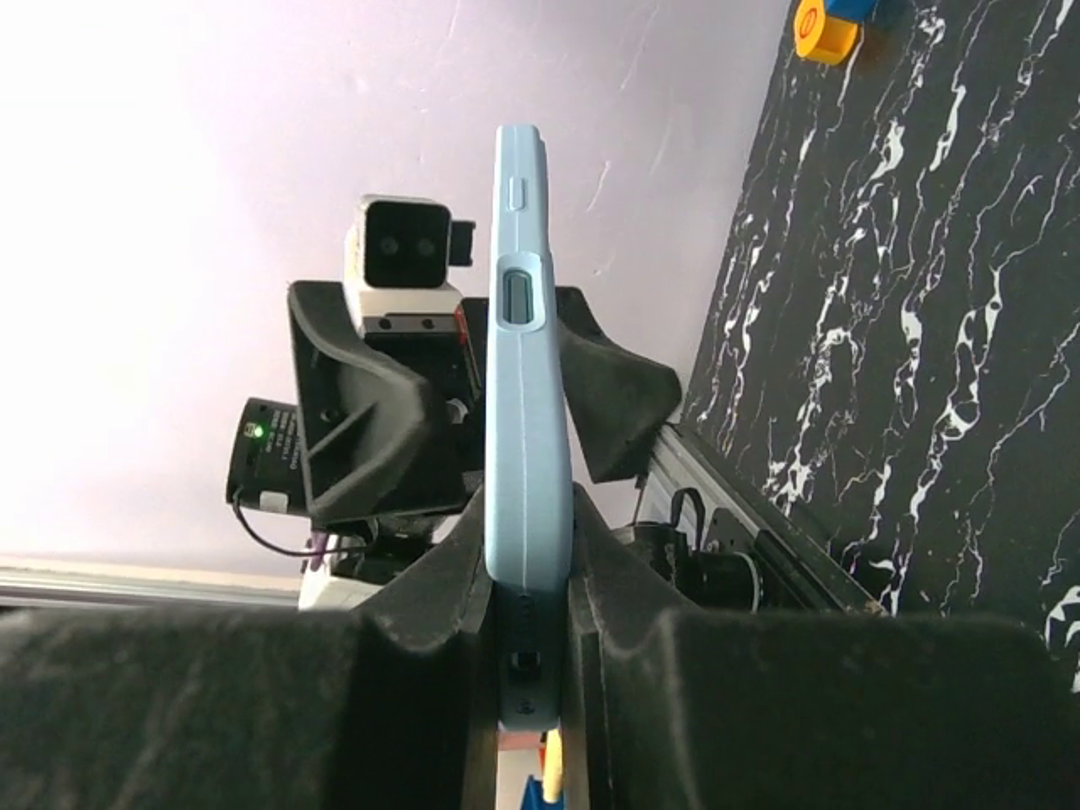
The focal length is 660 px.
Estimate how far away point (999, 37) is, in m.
0.40
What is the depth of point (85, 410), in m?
0.75
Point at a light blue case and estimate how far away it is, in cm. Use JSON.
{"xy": [527, 442], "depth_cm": 9.8}
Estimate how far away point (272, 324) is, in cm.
74.6
